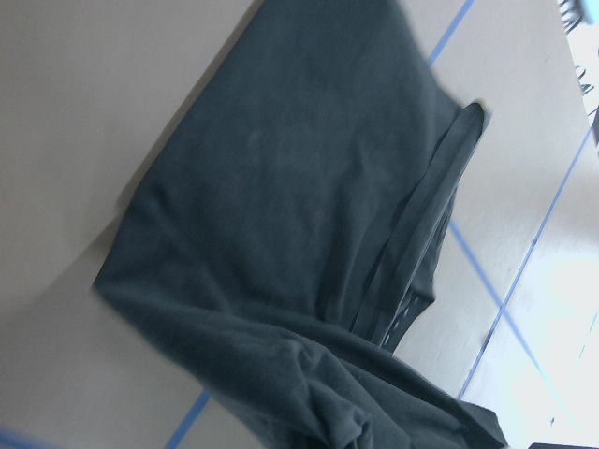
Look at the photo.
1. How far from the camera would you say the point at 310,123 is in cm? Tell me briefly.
The distance from the camera to the point at 310,123 is 37.3 centimeters.
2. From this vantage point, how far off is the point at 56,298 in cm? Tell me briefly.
The distance between the lens and the point at 56,298 is 28.1 centimeters.
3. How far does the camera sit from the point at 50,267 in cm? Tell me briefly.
In camera coordinates, the point at 50,267 has a depth of 27.6 centimeters.
